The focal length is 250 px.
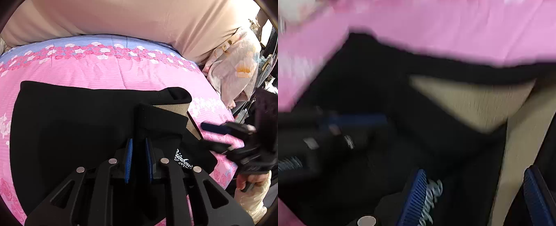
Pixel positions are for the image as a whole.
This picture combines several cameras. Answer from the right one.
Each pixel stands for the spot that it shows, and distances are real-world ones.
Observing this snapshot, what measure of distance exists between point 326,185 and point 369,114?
0.074 meters

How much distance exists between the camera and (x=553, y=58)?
0.670 ft

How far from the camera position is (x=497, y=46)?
254 millimetres

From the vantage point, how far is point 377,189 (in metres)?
0.171

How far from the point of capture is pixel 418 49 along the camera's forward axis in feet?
1.026

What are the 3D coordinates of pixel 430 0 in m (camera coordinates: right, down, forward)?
(0.017, -0.194, 0.407)

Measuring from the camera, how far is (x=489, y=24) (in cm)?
29.0

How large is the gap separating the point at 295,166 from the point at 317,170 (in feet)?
0.051

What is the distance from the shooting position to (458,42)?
28.7 cm

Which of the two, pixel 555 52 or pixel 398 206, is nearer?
pixel 398 206

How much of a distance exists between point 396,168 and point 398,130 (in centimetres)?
3.2

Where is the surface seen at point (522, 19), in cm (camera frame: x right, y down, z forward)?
(12.1, -11.3, 26.7)

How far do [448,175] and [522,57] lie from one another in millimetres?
139

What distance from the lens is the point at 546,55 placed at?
210mm

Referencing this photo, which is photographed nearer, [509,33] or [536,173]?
[536,173]

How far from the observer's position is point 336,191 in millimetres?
176

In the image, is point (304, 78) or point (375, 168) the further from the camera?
point (304, 78)
